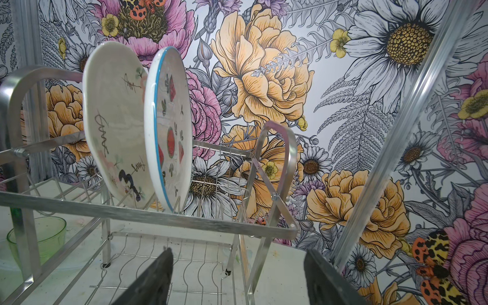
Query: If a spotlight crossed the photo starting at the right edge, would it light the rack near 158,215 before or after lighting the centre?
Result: after
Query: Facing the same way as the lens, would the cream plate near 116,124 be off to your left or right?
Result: left
